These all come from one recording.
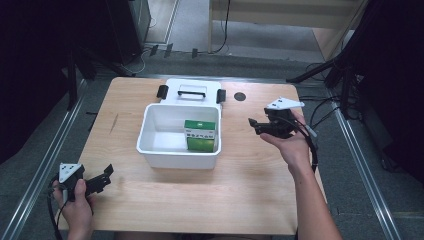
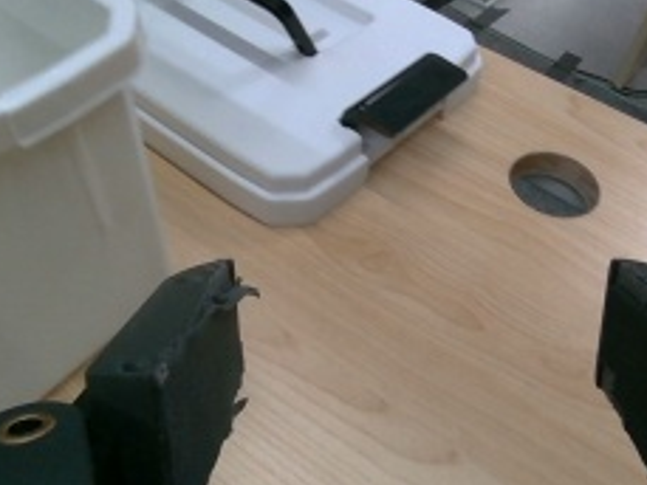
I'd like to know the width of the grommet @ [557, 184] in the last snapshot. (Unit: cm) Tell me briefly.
The grommet @ [557, 184] in the last snapshot is roughly 4.7 cm across.
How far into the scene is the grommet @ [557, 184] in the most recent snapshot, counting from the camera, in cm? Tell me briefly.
Measured from the camera, the grommet @ [557, 184] in the most recent snapshot is 32.9 cm away.
